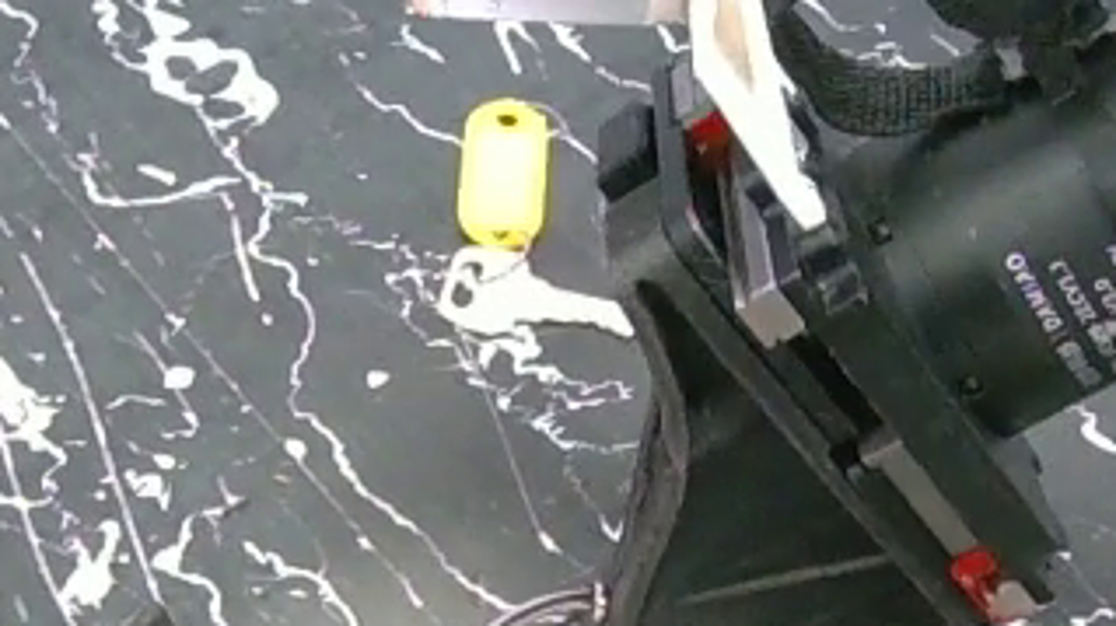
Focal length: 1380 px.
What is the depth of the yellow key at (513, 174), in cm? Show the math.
True span ~ 2.3 cm
Opposite edges: (460, 174), (547, 174)
Apparent span = 547 - 460 = 87 px
Distance = focal length * true span / apparent span = 1380 * 2.3 / 87 = 36.5 cm
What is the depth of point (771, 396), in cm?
20.6
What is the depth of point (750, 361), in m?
0.202
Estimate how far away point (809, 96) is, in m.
0.208
